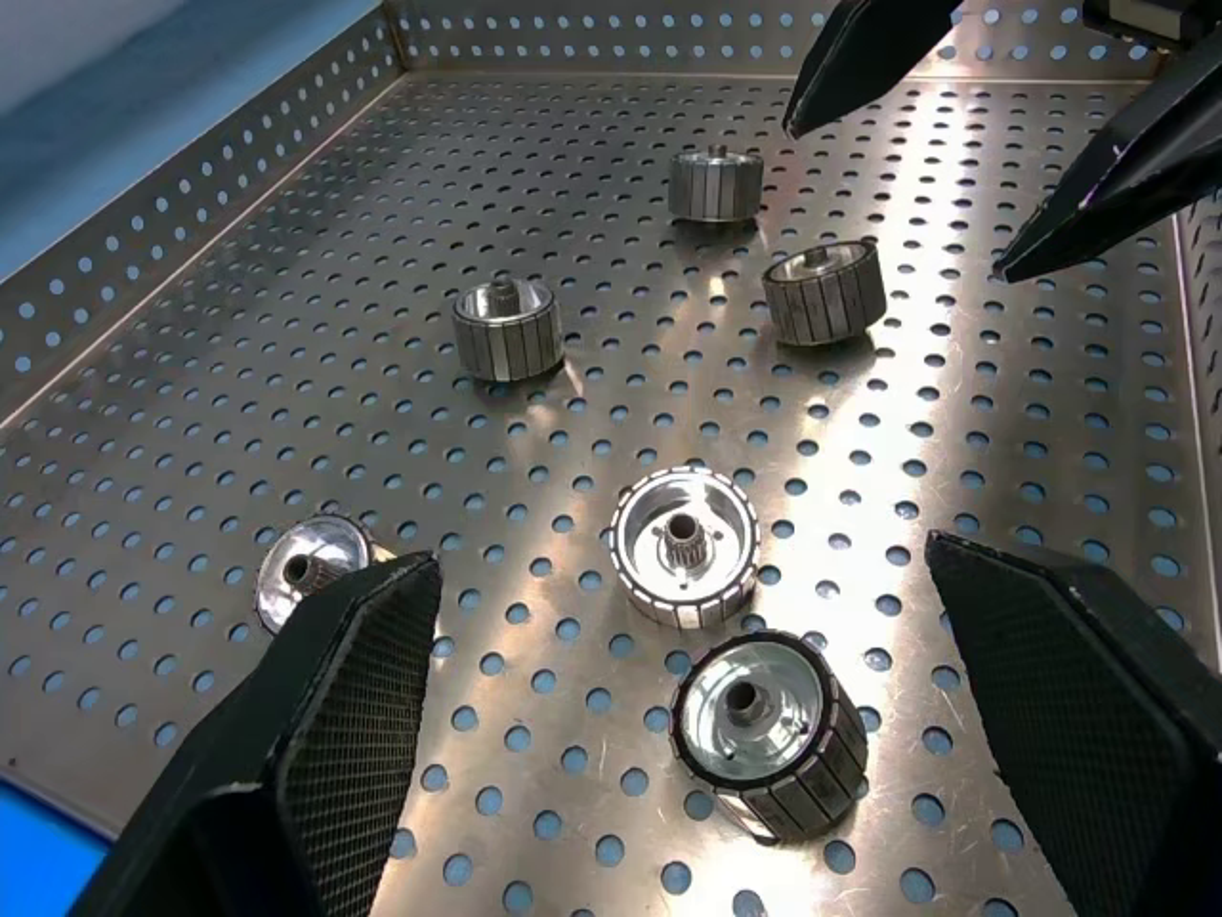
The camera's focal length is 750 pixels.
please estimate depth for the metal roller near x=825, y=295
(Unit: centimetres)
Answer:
25.2
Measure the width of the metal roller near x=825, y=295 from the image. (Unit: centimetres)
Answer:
3.9
